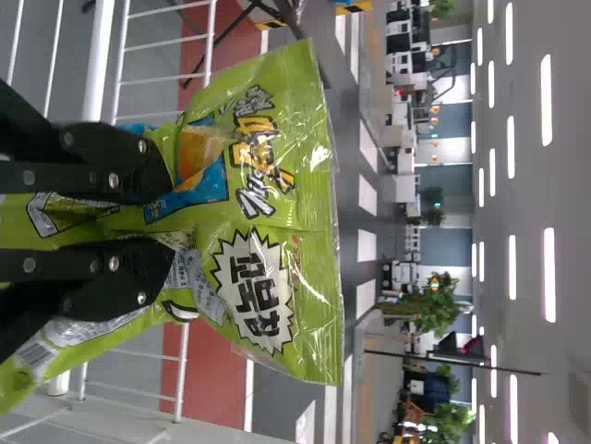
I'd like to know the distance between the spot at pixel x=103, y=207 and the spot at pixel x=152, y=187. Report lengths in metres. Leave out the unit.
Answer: 0.034
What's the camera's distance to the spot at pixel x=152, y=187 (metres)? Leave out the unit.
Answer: 0.154
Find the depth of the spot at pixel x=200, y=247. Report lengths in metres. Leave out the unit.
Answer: 0.150
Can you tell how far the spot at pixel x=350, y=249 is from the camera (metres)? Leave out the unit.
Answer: 5.135
